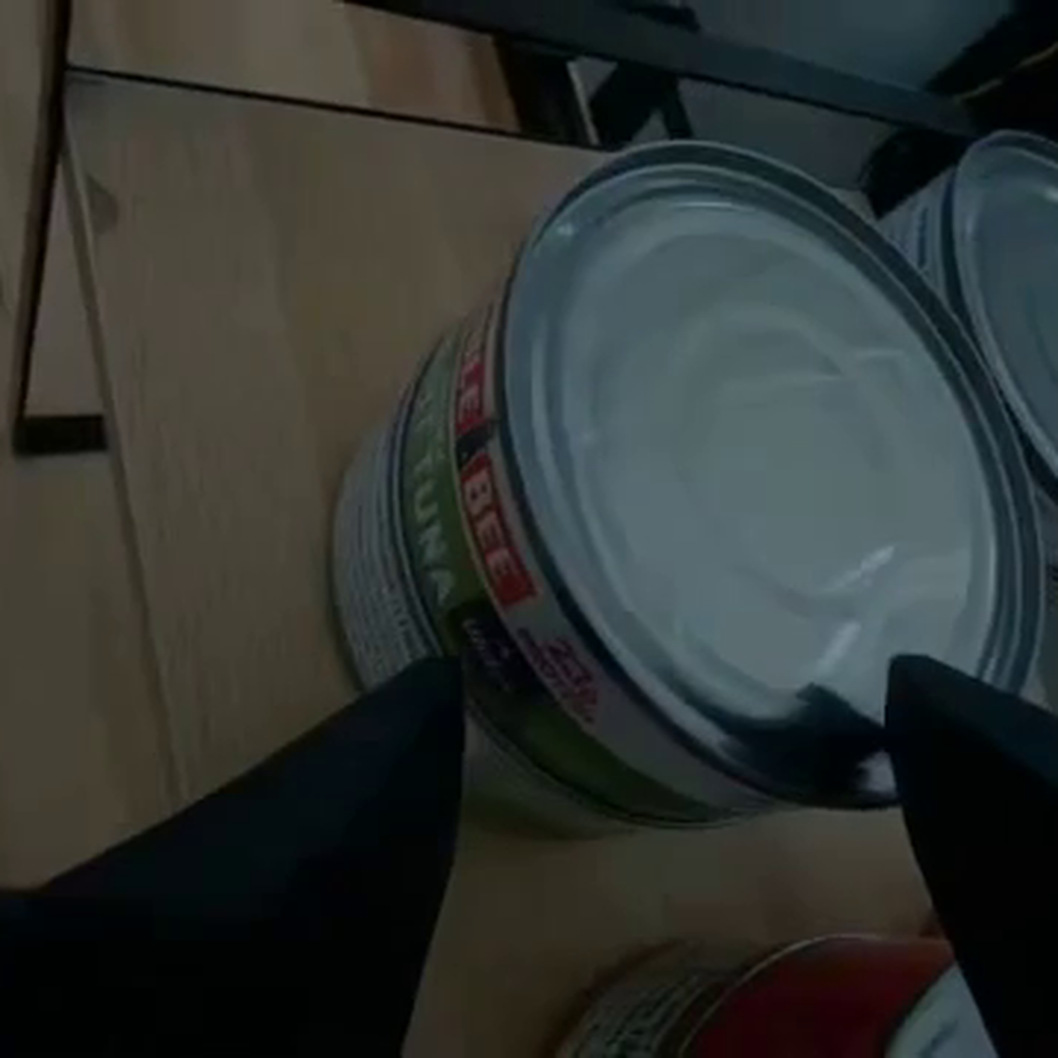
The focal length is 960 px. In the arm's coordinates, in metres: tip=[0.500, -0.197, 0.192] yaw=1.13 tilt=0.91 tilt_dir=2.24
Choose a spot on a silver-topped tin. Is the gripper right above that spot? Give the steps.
Silver-topped tin: at (733, 483)
Where the gripper would land: (679, 697)
Gap right in the picture: about 0.004 m
Gap up in the picture: about 0.025 m
Picture right, in the arm's axes = (cos(yaw), sin(yaw)) = (cos(1.13), sin(1.13)) = (0.427, 0.904)
Picture up, in the arm's axes = (-sin(yaw), cos(yaw)) = (-0.904, 0.427)
Move = gap right * picture right + gap up * picture up = 0.004 * (0.427, 0.904) + 0.025 * (-0.904, 0.427) = (-0.021, 0.014) m
New position = tip + move = (0.500, -0.197) + (-0.021, 0.014) = (0.479, -0.183) m
Length of the move = sqrt((-0.021)^2 + 0.014^2) = 0.025 m
Lined up (within 0.02 m)? 0.025 >= 0.02, so no
